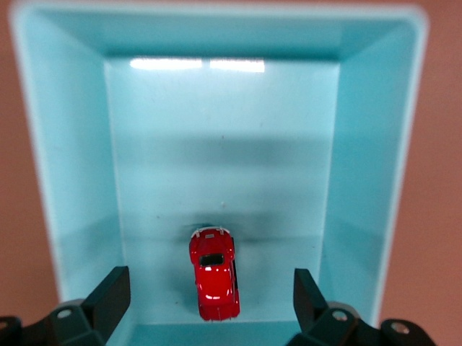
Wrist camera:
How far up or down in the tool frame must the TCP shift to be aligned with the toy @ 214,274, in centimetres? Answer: down by 4.7 cm
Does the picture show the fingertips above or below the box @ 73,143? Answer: below
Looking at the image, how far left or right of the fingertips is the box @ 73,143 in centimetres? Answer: left by 11.0 cm
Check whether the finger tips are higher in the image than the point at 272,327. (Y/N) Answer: Y
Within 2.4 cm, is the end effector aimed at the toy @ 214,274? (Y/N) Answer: N
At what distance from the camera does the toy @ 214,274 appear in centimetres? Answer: 26.6 cm
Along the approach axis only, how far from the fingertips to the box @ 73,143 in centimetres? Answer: 5.7 cm
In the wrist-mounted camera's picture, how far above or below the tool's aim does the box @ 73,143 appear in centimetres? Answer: up by 7.7 cm
